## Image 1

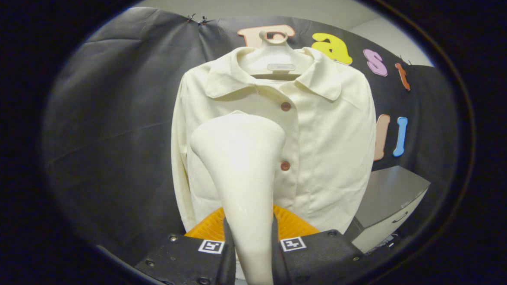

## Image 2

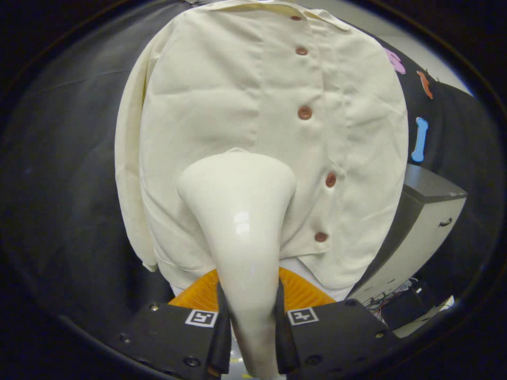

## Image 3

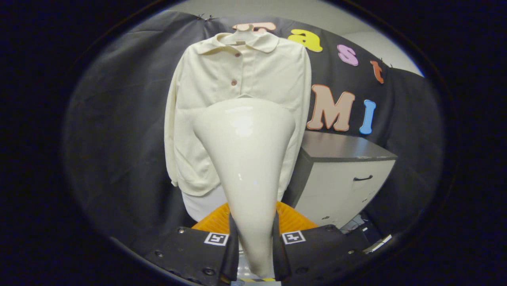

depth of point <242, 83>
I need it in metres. 0.284 meters
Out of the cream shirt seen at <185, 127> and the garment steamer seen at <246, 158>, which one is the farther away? The cream shirt
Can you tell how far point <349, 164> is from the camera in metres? 0.325 meters
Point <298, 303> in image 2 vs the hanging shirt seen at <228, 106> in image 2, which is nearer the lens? Point <298, 303> in image 2
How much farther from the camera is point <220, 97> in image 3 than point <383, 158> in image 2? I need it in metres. 0.123 meters
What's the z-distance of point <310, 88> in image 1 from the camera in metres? 0.190 meters
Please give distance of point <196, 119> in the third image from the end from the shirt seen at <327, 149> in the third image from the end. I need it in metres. 0.226 meters
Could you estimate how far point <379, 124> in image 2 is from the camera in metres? 0.159 meters
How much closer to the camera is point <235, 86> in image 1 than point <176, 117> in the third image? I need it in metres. 0.108 meters
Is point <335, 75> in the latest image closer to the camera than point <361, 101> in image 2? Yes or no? No
